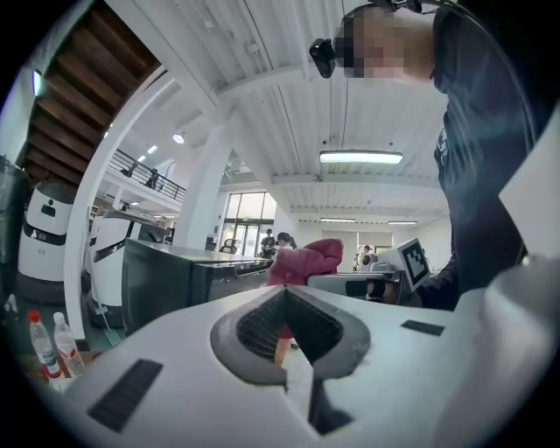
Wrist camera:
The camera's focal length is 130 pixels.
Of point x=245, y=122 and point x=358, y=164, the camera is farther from point x=358, y=164.
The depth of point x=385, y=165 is 1.97 m.
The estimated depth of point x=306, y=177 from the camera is 2.63 m.
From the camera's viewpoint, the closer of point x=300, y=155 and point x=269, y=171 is point x=300, y=155.
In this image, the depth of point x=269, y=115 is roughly 1.47 m.
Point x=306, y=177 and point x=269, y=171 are 0.77 m apart.
